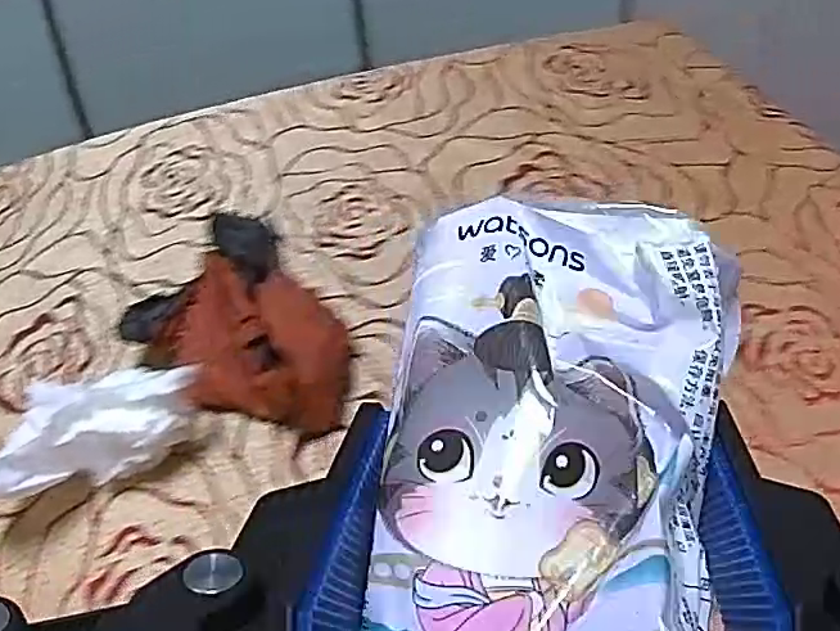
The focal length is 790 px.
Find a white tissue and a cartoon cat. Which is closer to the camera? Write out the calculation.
White tissue: at (103, 431), depth ≈ 23.4 cm
Cartoon cat: at (518, 465), depth ≈ 9.6 cm
Depths: 9.6 < 23.4
Closer to the camera: cartoon cat
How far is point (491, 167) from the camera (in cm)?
41.5
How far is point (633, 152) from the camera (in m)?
0.420
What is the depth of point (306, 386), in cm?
26.2
